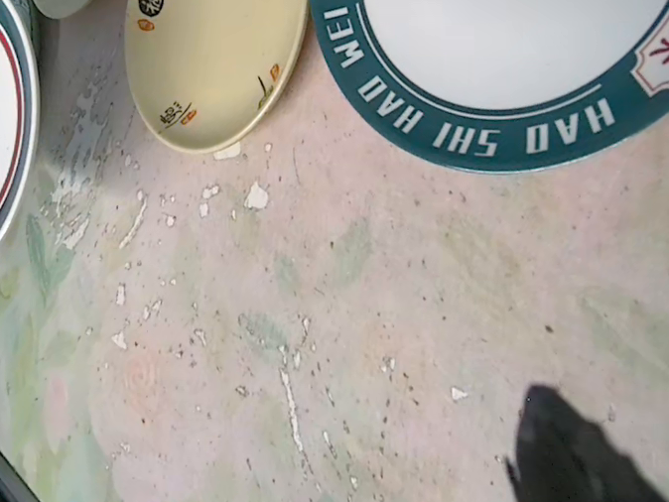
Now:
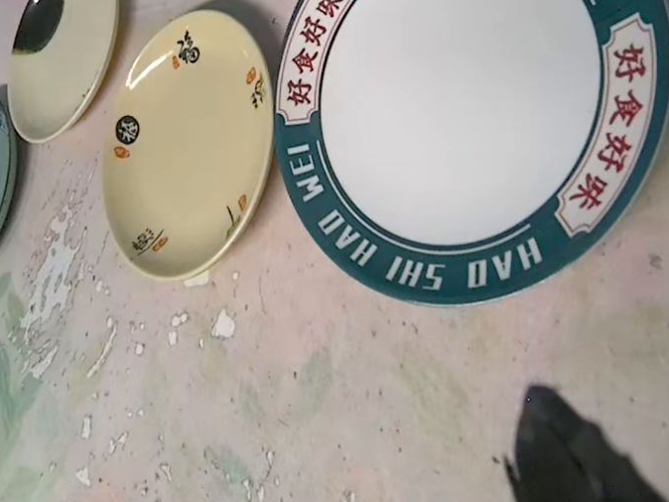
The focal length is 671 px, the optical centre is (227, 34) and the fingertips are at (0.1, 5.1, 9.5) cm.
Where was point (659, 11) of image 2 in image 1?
out of view
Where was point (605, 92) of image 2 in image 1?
out of view
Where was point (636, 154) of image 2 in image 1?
out of view
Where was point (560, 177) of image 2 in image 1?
[639, 31]
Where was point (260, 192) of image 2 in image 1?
[294, 60]
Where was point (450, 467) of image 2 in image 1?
[498, 335]
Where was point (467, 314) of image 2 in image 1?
[521, 182]
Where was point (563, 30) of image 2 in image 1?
out of view
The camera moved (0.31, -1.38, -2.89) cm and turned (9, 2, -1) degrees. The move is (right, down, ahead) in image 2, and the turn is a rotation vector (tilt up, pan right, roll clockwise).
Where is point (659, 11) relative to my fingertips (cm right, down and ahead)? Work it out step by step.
In image 1: out of view, so can't triangulate
Estimated depth: about 24.2 cm
Right of the camera = (x - centre x) * depth / focal length = (659 - 227) * 24.2 / 671 = 15.6 cm
Down from the camera = (y - centre y) * depth / focal length = (11 - 34) * 24.2 / 671 = -0.8 cm
Offset = (right, down, depth) - fingertips = (15.6, -0.8, 24.2) - (0.1, 5.1, 9.5) = (15.5, -5.9, 14.7) cm
Between the fingers? no
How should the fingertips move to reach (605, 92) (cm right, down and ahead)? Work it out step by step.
In image 1: out of view, so can't triangulate
Estimated depth: about 25.7 cm
Right of the camera = (x - centre x) * depth / focal length = (605 - 227) * 25.7 / 671 = 14.5 cm
Down from the camera = (y - centre y) * depth / focal length = (92 - 34) * 25.7 / 671 = 2.2 cm
Offset = (right, down, depth) - fingertips = (14.5, 2.2, 25.7) - (0.1, 5.1, 9.5) = (14.4, -2.9, 16.2) cm
Between the fingers? no
